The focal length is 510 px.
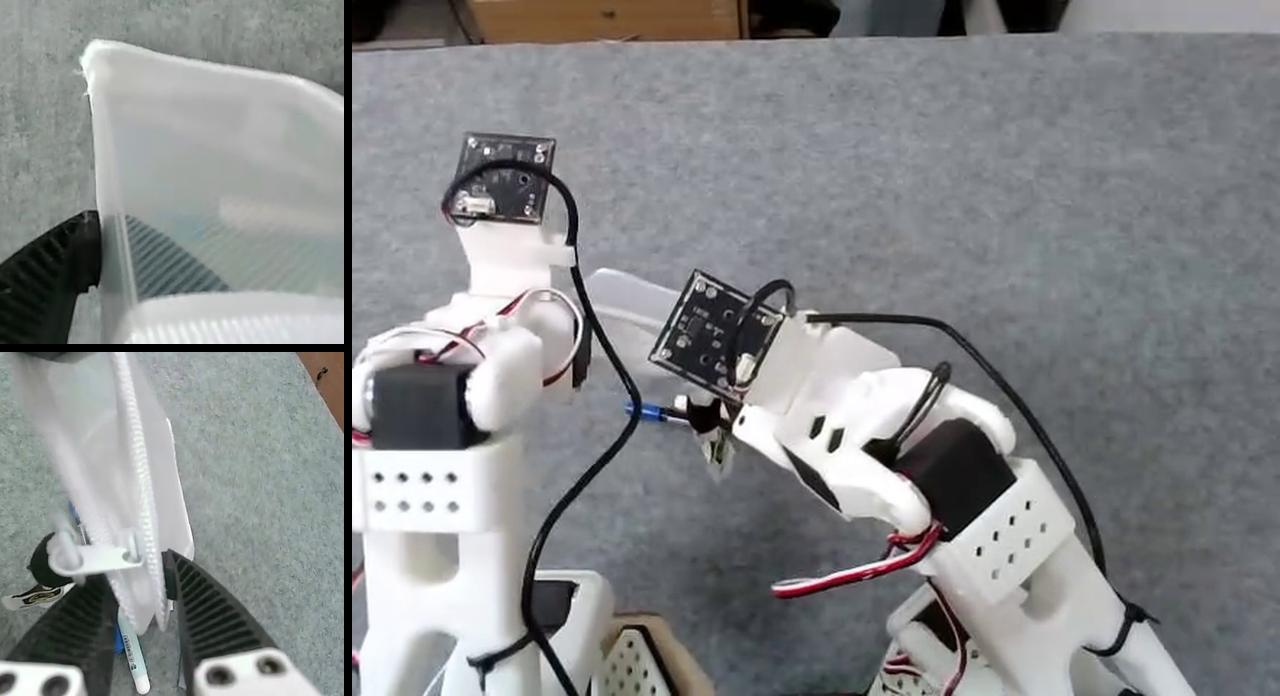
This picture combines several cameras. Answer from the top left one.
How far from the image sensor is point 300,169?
0.239 meters

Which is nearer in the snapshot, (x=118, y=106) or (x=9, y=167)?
(x=118, y=106)

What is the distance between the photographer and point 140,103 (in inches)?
9.48

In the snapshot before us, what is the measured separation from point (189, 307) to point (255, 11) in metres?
0.236

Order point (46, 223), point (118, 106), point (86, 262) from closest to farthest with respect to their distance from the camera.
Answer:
point (86, 262) → point (118, 106) → point (46, 223)

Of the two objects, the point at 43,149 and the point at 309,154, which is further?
the point at 43,149

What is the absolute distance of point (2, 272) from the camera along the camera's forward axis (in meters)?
0.107

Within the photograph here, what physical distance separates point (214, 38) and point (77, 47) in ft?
0.263

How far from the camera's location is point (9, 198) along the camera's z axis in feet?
0.917

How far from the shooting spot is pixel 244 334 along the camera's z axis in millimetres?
95

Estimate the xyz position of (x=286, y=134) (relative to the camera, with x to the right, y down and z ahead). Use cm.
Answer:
(5.4, -1.8, 24.8)

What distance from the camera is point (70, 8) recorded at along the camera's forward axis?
0.964 ft

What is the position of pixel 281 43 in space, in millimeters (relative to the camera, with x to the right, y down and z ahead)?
(62, -74, 296)

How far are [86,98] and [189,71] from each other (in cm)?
6.9

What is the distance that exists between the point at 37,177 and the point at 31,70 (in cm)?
6.4

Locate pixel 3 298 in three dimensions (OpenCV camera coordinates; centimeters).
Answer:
(-3.3, 2.5, 9.9)

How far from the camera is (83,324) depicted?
10.78 inches

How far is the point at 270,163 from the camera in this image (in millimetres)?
238

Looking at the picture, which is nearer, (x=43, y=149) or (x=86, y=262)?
(x=86, y=262)

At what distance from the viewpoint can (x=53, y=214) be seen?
11.01 inches

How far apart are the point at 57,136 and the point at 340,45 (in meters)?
0.169

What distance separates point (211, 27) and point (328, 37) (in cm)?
6.7

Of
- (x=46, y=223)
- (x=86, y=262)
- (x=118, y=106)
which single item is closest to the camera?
(x=86, y=262)
